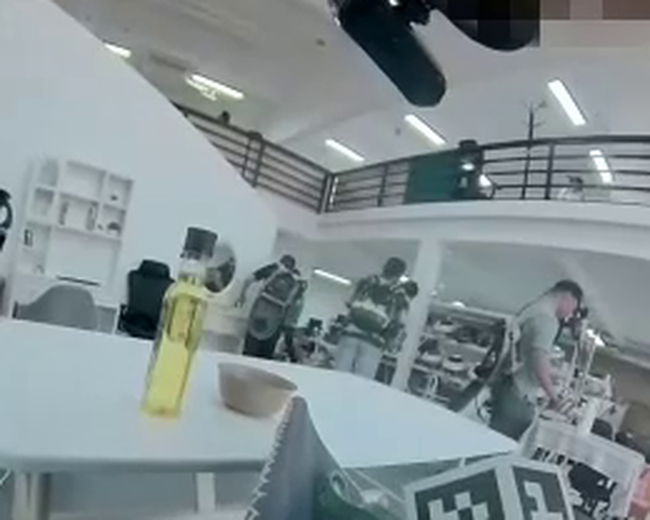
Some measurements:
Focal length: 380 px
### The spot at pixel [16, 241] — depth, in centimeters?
245.6

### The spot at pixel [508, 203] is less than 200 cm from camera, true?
no

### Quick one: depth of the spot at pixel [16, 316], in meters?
1.442

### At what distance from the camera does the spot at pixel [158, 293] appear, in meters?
3.228

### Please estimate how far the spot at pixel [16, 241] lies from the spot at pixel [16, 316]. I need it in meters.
1.462

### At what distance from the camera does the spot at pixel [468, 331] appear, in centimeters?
432.9

